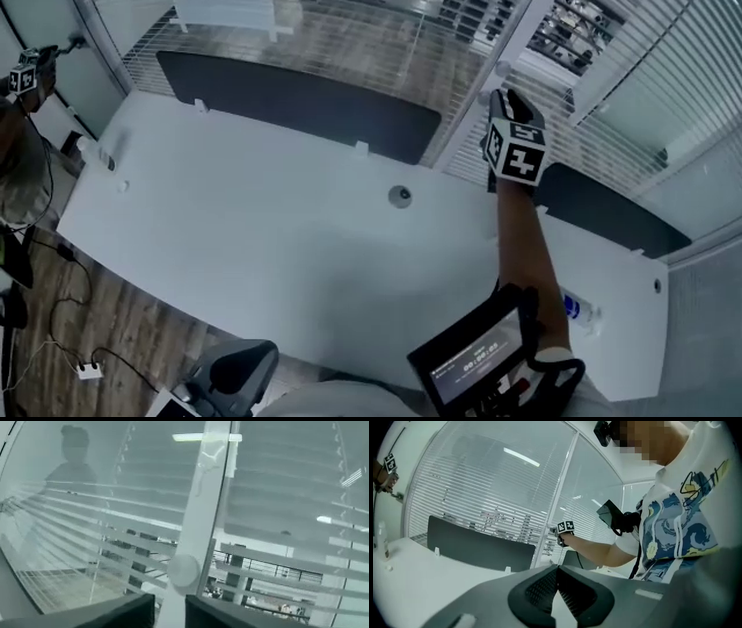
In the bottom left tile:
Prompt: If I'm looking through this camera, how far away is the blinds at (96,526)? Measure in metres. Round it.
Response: 0.25 metres

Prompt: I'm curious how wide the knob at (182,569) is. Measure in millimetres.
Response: 30 millimetres

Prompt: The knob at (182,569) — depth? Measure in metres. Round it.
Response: 0.15 metres

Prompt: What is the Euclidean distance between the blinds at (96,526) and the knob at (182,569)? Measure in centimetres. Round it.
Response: 18 centimetres

